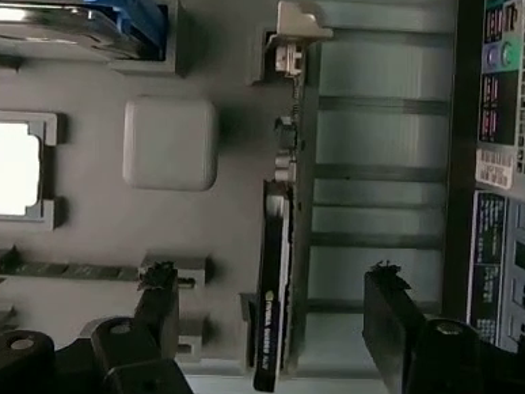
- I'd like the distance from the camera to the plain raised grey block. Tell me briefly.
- Looks like 0.164 meters.
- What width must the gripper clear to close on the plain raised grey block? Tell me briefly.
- Something like 0.028 meters.
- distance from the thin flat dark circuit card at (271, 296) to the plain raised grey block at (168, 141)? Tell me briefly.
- Approximately 0.103 meters.
